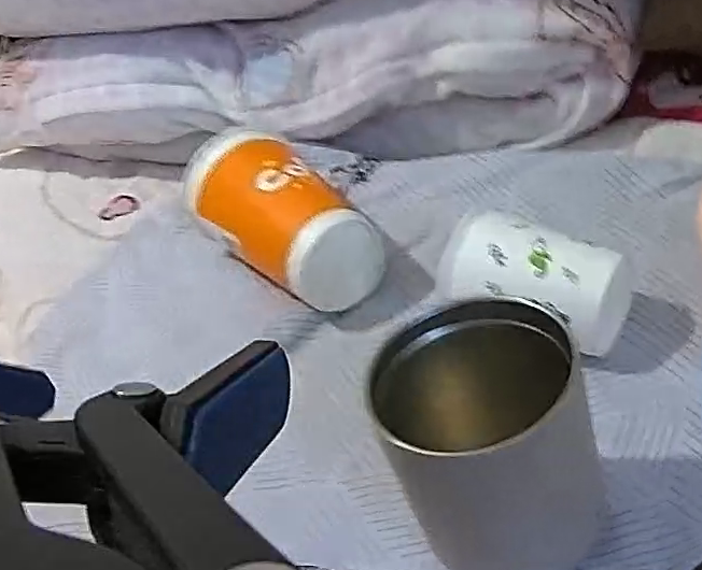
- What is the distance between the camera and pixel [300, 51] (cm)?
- 60.2 cm
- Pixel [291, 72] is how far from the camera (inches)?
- 23.9 in
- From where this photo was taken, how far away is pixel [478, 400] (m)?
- 0.288 m
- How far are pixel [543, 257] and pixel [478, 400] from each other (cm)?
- 10.9 cm
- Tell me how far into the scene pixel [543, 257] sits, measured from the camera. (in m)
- 0.371 m
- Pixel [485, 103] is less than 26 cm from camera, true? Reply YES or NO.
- NO
